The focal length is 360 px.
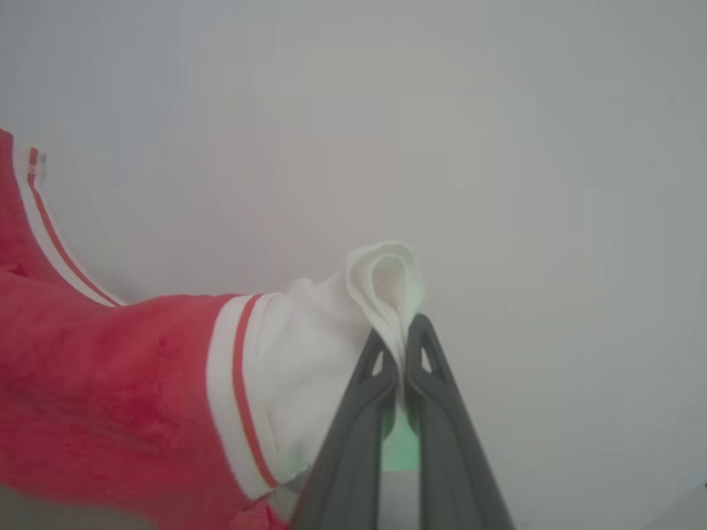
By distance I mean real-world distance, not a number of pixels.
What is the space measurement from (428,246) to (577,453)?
28.2 centimetres

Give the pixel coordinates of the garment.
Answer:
(69, 383)

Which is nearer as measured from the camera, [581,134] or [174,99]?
[581,134]

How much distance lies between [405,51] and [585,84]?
155 mm

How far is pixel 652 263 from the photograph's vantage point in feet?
0.88

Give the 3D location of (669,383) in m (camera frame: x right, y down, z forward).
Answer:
(0.289, 0.109, 0.301)

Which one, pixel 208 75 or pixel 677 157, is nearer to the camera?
pixel 677 157

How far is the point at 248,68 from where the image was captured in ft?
1.11

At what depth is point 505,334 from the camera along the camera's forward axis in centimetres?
33.4

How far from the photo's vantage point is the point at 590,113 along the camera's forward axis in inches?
11.05

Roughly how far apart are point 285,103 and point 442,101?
143 millimetres

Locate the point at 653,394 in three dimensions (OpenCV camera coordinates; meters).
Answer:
(0.281, 0.122, 0.309)

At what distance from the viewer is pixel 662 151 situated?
266 mm

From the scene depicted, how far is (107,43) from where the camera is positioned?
347 millimetres

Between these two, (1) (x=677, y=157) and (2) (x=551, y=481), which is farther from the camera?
(2) (x=551, y=481)

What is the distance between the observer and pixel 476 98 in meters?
0.31

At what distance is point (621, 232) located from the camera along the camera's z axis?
10.68 inches

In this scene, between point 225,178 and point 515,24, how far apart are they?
30.4 centimetres
